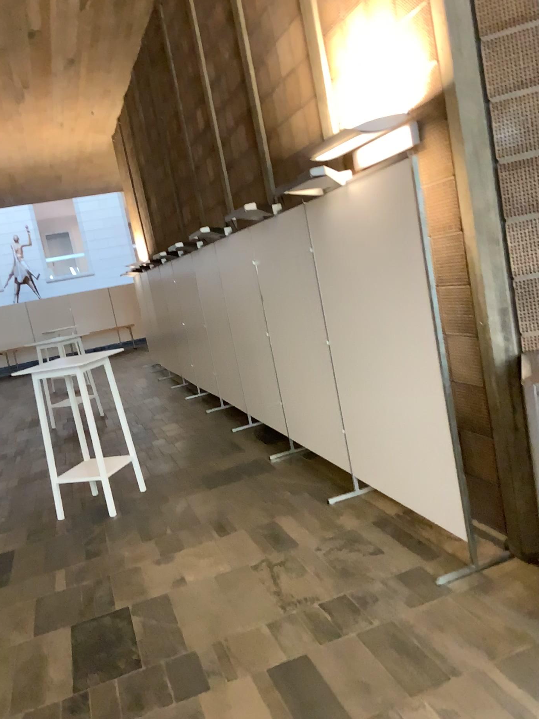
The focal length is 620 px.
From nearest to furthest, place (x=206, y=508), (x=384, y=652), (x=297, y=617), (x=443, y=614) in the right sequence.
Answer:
(x=384, y=652), (x=443, y=614), (x=297, y=617), (x=206, y=508)

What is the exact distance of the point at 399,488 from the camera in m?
3.51

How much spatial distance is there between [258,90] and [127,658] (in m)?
3.89

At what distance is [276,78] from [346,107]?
1089mm

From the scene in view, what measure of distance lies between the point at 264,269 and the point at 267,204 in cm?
66

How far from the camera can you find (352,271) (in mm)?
3392

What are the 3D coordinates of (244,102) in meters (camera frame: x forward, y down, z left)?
(4.94, -2.07, 0.20)

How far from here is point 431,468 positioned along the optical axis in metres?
3.10

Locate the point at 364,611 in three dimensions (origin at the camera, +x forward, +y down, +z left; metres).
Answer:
(2.77, 1.12, -0.42)

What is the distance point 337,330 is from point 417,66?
4.93 feet

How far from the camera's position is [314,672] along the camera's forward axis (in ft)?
7.95

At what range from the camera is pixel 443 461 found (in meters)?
2.98

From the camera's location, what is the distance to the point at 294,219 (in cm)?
400

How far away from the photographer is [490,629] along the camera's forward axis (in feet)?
8.22

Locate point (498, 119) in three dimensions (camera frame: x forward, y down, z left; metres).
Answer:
(2.64, -1.03, -0.98)

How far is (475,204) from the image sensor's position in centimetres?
271

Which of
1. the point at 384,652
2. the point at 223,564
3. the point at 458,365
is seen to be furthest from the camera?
the point at 223,564

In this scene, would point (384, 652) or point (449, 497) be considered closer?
point (384, 652)

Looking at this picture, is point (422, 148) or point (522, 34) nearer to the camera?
point (522, 34)

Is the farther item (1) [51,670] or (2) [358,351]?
(2) [358,351]

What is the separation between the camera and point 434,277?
10.0 feet

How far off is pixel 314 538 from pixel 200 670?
118 centimetres

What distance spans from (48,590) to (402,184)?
116 inches
